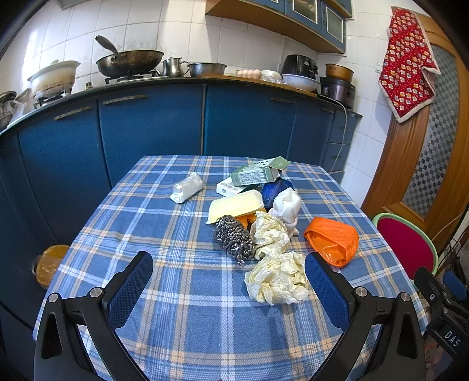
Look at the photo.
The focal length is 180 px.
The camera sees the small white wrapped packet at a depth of 32.3 centimetres.
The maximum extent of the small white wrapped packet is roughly 7.1 centimetres.
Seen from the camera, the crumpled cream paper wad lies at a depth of 16.7 centimetres.
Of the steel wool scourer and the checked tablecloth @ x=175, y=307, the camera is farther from the steel wool scourer.
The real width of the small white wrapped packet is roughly 3.5 centimetres.
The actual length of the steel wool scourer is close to 6.3 centimetres.
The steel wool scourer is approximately 4.1 centimetres in width.
